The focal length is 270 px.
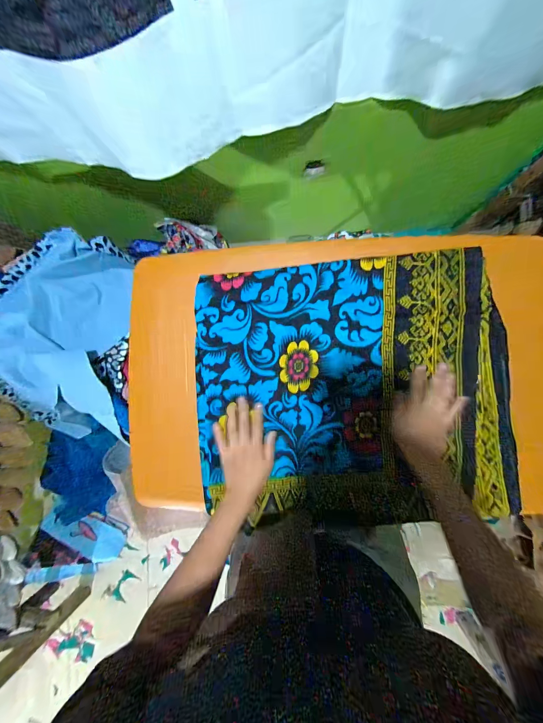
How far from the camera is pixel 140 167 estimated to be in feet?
1.944

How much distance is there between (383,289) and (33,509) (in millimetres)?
1644

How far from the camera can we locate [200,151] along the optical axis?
58.6 centimetres

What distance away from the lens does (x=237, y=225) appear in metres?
1.034

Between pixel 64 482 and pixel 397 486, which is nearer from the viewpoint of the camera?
pixel 397 486

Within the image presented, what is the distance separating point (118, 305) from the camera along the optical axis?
0.734 meters

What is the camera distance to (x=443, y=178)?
0.834 m

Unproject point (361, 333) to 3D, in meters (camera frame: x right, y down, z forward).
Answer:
(0.157, -0.049, 0.470)

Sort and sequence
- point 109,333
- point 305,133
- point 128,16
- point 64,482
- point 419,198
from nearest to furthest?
point 128,16 < point 109,333 < point 305,133 < point 419,198 < point 64,482

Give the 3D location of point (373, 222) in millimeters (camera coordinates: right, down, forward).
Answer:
(386, -525, 1023)

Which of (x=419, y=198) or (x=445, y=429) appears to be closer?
(x=445, y=429)

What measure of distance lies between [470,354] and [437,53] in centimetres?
50.7

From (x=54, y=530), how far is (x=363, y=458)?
4.900ft

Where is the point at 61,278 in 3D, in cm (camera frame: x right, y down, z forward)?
(-48.6, -19.3, 62.7)

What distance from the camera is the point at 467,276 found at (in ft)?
1.441

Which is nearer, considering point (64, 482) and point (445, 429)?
point (445, 429)

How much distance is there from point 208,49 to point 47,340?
0.609m

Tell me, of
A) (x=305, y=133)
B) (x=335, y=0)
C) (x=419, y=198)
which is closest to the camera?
(x=335, y=0)

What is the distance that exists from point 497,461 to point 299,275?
45.3cm

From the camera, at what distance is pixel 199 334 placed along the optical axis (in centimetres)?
47.9

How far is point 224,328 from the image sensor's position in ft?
1.557

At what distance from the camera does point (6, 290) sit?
25.88 inches

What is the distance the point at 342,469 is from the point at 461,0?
0.733 m
